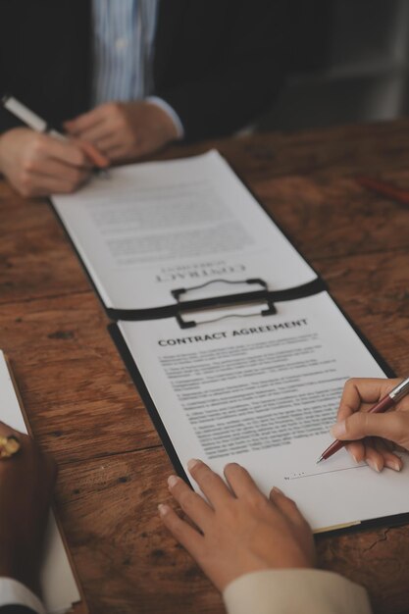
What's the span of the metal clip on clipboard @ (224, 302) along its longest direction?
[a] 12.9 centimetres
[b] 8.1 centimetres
[b] 8.1 centimetres
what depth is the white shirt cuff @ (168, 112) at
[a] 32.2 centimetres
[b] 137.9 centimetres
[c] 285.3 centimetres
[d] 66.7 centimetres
[b] 137.9 centimetres
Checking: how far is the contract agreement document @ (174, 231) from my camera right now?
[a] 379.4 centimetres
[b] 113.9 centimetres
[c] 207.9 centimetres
[b] 113.9 centimetres
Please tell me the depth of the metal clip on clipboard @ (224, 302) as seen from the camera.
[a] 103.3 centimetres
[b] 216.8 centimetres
[a] 103.3 centimetres
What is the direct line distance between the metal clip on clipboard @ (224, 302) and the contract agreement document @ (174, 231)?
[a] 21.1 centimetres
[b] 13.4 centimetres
[b] 13.4 centimetres
